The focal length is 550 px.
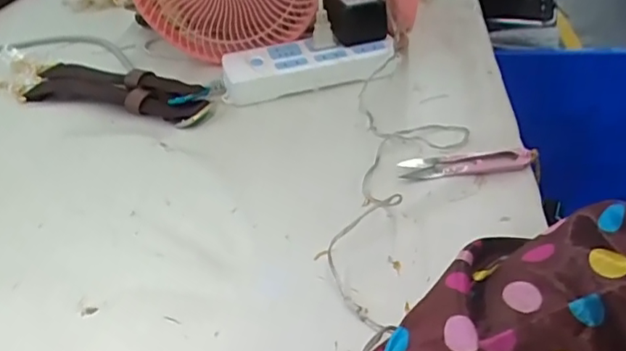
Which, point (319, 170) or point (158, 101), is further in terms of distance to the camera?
point (158, 101)

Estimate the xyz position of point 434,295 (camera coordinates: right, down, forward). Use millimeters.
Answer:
(56, 55, 253)

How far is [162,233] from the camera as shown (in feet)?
1.373

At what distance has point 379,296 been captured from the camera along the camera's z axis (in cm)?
35.9

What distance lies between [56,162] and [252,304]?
0.888ft

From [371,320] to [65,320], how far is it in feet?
0.661

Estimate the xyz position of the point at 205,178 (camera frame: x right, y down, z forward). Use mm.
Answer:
(-92, 3, 468)

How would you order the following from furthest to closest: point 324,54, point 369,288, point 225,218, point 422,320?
point 324,54 > point 225,218 > point 369,288 > point 422,320

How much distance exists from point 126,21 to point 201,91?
296mm

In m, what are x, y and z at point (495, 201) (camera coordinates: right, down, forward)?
(0.136, 0.020, 0.415)

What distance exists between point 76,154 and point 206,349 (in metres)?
0.284

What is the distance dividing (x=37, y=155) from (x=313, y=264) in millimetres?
314

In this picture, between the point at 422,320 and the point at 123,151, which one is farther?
the point at 123,151

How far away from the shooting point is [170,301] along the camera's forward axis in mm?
363

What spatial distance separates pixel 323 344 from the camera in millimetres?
331

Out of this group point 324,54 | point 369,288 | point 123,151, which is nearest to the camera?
point 369,288

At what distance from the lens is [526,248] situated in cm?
29.4

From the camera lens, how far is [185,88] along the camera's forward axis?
0.589 metres

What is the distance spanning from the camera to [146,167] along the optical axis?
49.2 cm

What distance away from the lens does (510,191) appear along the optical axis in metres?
0.428

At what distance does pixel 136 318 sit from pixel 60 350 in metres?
0.049

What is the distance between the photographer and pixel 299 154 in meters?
0.468

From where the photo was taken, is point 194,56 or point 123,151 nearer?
point 123,151
